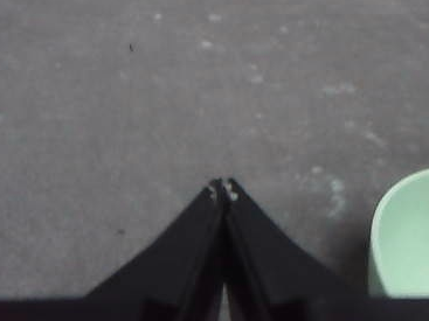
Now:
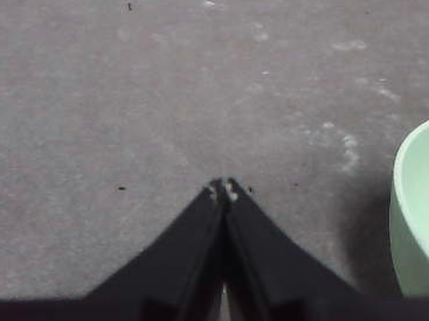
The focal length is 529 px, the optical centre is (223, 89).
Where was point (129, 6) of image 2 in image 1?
[130, 47]
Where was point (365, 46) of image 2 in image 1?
[354, 89]
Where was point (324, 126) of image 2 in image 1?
[313, 171]
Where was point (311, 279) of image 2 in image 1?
on the gripper
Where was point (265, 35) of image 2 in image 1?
[260, 77]
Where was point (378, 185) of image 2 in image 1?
[361, 231]
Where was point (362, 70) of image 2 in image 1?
[351, 114]
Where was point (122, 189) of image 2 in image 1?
[121, 233]
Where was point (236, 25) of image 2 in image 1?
[232, 66]
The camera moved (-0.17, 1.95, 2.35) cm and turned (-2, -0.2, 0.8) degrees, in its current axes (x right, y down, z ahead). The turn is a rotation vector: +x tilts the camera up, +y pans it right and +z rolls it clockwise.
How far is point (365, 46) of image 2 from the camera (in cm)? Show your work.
Same point in image 1: (354, 89)
Lens distortion: small
Corrected for the turn = (354, 89) rotated by (2, 0.2, -0.8) degrees = (356, 69)
Parallax in y = 69 - 46 = 23 px
Pixels from centre = 69 - 89 = -20 px
Depth = (focal length * move down - pixels from centre * move ahead) / parallax = (529 * 1.95 - (-20) * 2.35) / 23 = (1031.55 - (-47)) / 23 = 1078.55 / 23 = 46.9 cm
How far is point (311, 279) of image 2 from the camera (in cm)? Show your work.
Same point in image 1: it moves with the camera, so can't triangulate
Depth by eye ≈ 8.3 cm
